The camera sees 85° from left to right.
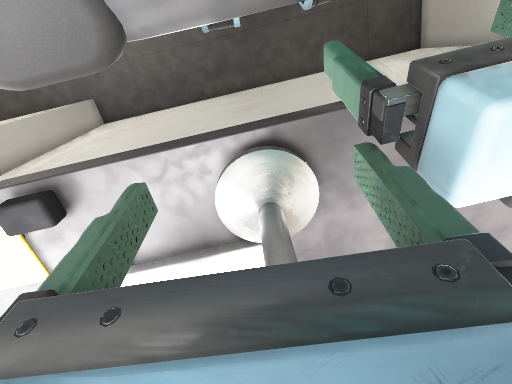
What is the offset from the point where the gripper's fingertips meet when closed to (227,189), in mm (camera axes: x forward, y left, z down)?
(127, 25, 4)

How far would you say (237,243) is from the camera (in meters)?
0.34

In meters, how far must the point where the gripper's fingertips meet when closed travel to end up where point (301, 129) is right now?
0.16

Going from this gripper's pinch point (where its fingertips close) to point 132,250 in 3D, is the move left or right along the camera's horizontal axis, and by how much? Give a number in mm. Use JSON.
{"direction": "left", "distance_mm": 53}

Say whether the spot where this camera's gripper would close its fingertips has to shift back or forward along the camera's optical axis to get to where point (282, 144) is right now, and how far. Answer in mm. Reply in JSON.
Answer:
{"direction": "forward", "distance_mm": 147}

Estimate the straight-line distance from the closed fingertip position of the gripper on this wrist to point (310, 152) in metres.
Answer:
0.17

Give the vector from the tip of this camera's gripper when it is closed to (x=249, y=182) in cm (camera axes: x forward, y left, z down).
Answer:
(12.1, 0.3, -0.3)

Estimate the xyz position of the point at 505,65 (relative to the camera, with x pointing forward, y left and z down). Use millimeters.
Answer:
(100, -89, -45)

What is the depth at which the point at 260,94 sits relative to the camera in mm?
904

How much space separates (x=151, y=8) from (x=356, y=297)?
82 millimetres

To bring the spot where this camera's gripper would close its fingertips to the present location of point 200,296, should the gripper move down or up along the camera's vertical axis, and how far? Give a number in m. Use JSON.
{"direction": "down", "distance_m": 0.030}

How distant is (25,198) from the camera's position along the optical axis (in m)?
0.29

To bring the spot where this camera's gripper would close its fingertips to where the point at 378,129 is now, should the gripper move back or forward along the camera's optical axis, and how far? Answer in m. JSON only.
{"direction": "back", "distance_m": 0.020}

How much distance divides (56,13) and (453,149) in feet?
0.42

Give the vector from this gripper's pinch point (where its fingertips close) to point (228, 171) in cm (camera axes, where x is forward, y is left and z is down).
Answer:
(12.5, 2.4, -1.4)

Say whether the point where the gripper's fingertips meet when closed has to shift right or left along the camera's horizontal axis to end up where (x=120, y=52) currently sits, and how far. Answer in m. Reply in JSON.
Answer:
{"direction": "left", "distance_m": 0.034}

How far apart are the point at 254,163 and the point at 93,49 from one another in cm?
20.3

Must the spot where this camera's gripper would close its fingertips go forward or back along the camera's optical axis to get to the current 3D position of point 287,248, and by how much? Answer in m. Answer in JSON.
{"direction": "forward", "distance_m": 0.050}

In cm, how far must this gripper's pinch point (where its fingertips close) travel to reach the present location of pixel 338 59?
8.9

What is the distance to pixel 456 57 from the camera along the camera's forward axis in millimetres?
113
